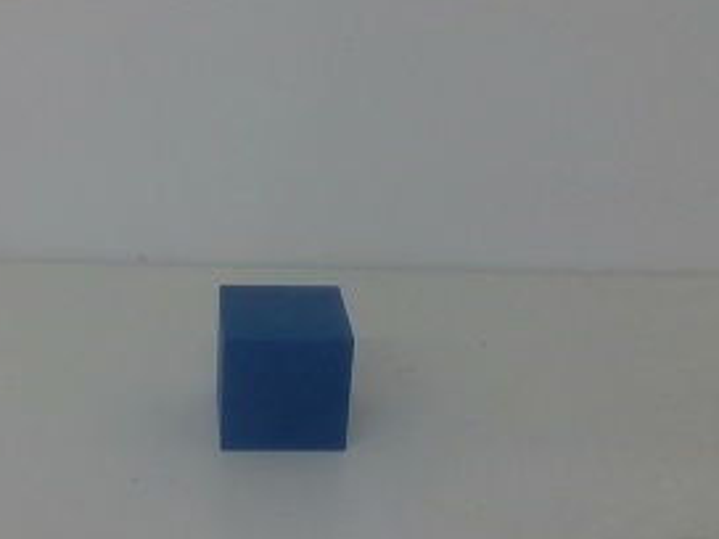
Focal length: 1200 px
[request] Looking at the small matte dark blue cube at pixel (x=286, y=336), how wide is it (centimetres)? Tell me briefly.
[reply] Just about 5.1 cm.
[request] wondering how long the small matte dark blue cube at pixel (x=286, y=336) is
Give it in centimetres. Tell me briefly.
[reply] Roughly 7.2 cm at its longest.
[request] Give me the range from the camera to the small matte dark blue cube at pixel (x=286, y=336). Give it in centimetres. Tell me briefly.
[reply] I'd estimate 46.5 cm.
